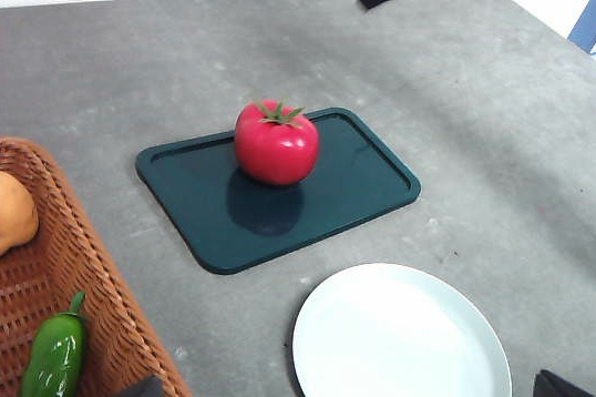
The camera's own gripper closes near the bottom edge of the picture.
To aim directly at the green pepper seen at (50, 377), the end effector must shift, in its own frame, down.
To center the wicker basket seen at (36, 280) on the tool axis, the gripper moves 23.9 cm left and 7.2 cm down.
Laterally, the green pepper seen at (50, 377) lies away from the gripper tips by 18.6 cm left.
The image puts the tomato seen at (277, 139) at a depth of 47.9 cm.
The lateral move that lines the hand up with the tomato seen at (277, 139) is 7.1 cm left.
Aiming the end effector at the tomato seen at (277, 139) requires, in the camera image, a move up.
